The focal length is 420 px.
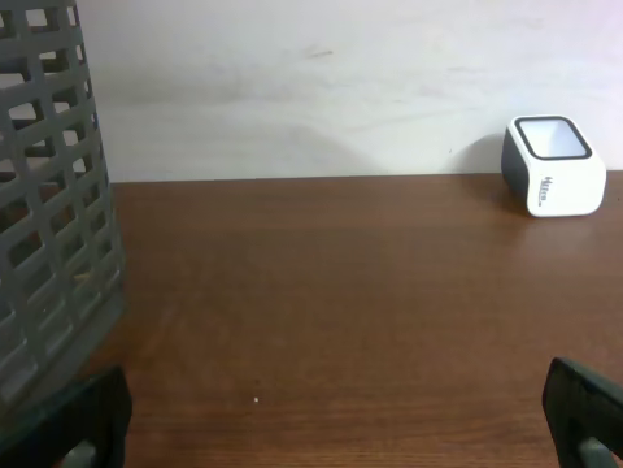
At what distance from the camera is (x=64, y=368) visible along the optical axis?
308 millimetres

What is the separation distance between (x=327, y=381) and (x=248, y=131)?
1.340 feet

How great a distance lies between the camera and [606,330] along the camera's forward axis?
0.320m

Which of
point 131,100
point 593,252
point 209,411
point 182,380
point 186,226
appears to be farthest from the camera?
point 131,100

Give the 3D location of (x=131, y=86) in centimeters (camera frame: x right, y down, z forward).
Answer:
(-24.5, -20.2, 59.2)

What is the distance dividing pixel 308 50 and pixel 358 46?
66 millimetres

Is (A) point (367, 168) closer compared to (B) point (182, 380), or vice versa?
(B) point (182, 380)

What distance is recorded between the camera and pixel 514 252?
1.395 feet

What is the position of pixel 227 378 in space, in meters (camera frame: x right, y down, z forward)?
(-0.061, 0.106, 0.312)

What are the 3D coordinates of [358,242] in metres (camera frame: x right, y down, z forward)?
(0.053, 0.009, 0.462)

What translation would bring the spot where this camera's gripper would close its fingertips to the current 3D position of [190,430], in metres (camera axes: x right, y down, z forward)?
(-0.083, 0.093, 0.181)

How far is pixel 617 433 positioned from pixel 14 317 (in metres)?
0.284

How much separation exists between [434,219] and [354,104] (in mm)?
197

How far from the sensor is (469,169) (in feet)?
1.980

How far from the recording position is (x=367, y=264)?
426 millimetres

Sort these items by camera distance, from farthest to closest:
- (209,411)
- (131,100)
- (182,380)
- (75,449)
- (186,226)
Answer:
(131,100) > (186,226) > (182,380) > (209,411) > (75,449)

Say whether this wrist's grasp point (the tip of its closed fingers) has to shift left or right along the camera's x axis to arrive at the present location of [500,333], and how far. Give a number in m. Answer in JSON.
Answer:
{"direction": "right", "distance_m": 0.147}

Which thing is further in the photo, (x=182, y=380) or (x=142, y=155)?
(x=142, y=155)

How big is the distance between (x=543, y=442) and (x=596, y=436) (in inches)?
8.44

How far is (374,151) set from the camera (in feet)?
1.983

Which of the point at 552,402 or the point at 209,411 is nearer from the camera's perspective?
the point at 552,402

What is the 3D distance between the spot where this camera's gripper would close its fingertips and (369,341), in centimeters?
24.7

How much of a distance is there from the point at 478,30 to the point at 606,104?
0.208 meters

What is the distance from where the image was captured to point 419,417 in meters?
0.270

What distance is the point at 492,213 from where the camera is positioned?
497 mm

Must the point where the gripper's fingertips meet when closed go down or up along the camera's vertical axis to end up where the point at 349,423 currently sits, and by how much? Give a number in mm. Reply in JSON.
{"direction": "down", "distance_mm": 89}

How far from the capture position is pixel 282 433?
0.270 m
